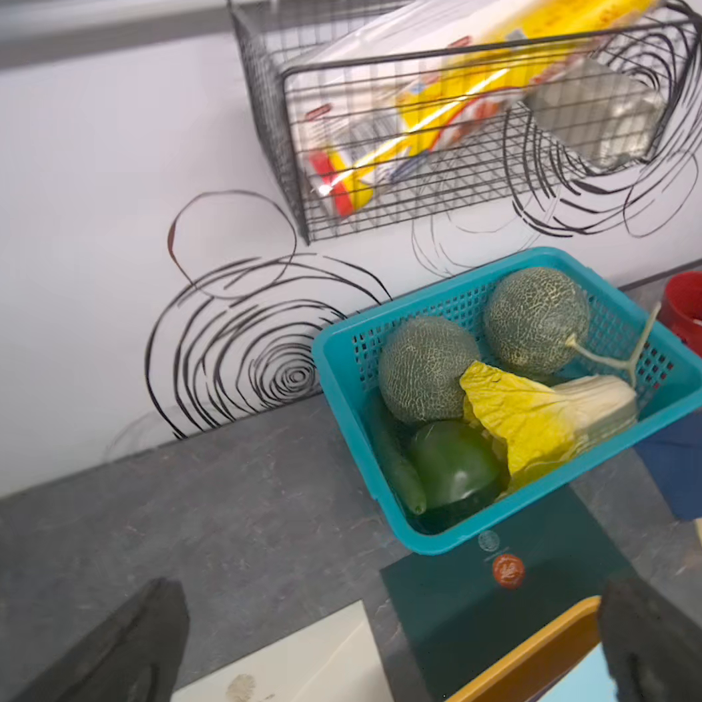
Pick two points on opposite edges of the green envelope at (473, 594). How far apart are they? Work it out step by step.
Actual size ≈ 21.4 cm
Edges: (408, 638), (592, 516)
Apparent size = √((592 - 408)² + (638 - 516)²) = 221 px
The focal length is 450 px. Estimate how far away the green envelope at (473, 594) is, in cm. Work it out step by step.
Depth = focal length × actual size / apparent size = 450 × 21.4 / 221 = 43.6 cm
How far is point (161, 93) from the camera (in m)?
0.35
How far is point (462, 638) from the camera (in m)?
0.40
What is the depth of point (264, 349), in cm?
52.7
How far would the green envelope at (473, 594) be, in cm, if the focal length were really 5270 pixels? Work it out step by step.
Depth = focal length × actual size / apparent size = 5270 × 21.4 / 221 = 510.3 cm
